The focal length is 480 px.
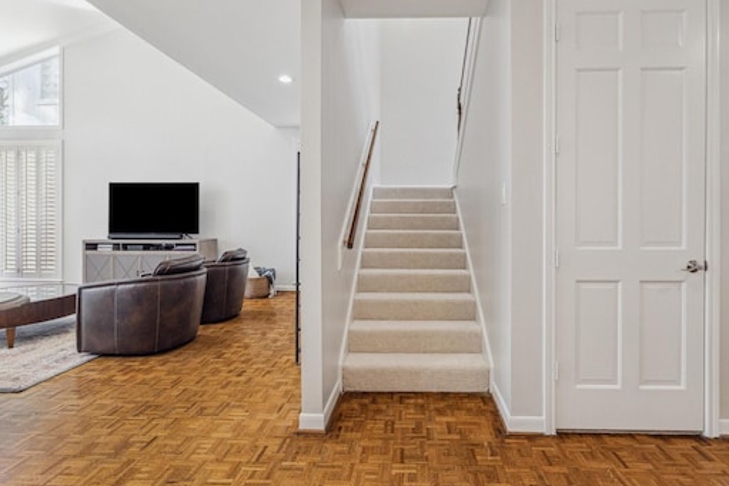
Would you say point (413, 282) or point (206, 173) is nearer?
point (413, 282)

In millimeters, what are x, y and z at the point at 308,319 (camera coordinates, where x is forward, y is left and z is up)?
(2712, 301, -423)

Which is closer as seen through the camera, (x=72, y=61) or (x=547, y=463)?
(x=547, y=463)

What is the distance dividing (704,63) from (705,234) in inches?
35.1

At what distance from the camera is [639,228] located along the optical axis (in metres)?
2.44

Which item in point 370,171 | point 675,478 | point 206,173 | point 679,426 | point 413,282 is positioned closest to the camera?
point 675,478

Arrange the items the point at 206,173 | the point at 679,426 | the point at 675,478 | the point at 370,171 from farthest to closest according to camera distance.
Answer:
the point at 206,173 → the point at 370,171 → the point at 679,426 → the point at 675,478

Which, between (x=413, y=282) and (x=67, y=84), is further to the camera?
(x=67, y=84)

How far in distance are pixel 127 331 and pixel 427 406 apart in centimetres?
264

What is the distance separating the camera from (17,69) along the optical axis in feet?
27.3

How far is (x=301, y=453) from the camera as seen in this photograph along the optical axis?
242 cm

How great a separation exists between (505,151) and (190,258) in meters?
3.22

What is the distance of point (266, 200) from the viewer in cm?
777

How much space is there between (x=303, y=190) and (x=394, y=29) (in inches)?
182

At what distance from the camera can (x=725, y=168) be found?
238cm

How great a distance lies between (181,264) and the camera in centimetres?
448

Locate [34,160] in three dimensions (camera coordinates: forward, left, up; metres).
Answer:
(8.24, 5.33, 1.35)

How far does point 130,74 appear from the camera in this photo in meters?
8.03

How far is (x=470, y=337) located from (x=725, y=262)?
160cm

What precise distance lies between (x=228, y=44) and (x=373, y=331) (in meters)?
2.71

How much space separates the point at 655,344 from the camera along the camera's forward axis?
2469 mm

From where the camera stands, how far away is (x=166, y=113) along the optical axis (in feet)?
26.1

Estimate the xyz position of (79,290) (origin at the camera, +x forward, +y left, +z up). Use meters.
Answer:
(4.25, 2.37, -0.39)
